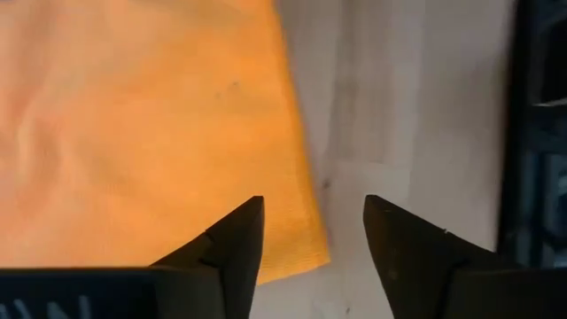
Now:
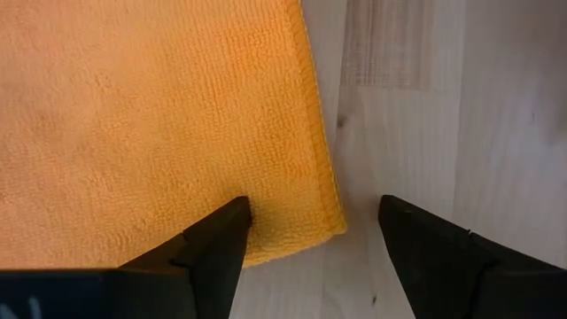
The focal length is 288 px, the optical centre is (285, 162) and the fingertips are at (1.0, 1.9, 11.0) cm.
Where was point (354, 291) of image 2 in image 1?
[334, 304]
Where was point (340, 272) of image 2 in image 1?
[324, 290]
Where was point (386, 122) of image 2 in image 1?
[360, 186]
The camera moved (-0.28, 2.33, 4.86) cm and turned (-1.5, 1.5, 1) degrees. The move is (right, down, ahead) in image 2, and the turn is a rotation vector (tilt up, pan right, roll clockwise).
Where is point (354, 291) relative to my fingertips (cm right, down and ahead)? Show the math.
Same point in image 1: (334, 304)
Lens distortion: small
With the camera's turn undone = (334, 304) rotated by (1.5, -1.5, -1) degrees = (328, 293)
Disparity in x = 328 - 354 = -26 px
Pixels from centre = 328 - 285 = 43 px
Depth = (focal length * move right - pixels from centre * move ahead) / disparity = (288 * (-0.28) - 43 * 4.86) / (-26) = (-80.64 - 208.98) / (-26) = -289.62 / (-26) = 11.1 cm
Right of the camera = (x - centre x) * depth / focal length = (354 - 285) * 11.1 / 288 = 2.7 cm
Down from the camera = (y - centre y) * depth / focal length = (291 - 162) * 11.1 / 288 = 5.0 cm
Offset = (right, down, depth) - fingertips = (2.7, 5.0, 11.1) - (1.0, 1.9, 11.0) = (1.7, 3.1, 0.1) cm
Between the fingers? no
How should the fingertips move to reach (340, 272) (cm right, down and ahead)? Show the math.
Same point in image 1: (324, 290)
Lens distortion: small
With the camera's turn undone = (324, 290) rotated by (1.5, -1.5, -1) degrees = (318, 280)
Disparity in x = 318 - 340 = -22 px
Pixels from centre = 318 - 285 = 33 px
Depth = (focal length * move right - pixels from centre * move ahead) / disparity = (288 * (-0.28) - 33 * 4.86) / (-22) = (-80.64 - 160.38) / (-22) = -241.02 / (-22) = 11.0 cm
Right of the camera = (x - centre x) * depth / focal length = (340 - 285) * 11.0 / 288 = 2.1 cm
Down from the camera = (y - centre y) * depth / focal length = (272 - 162) * 11.0 / 288 = 4.2 cm
Offset = (right, down, depth) - fingertips = (2.1, 4.2, 11.0) - (1.0, 1.9, 11.0) = (1.1, 2.3, 0.0) cm
Between the fingers? no
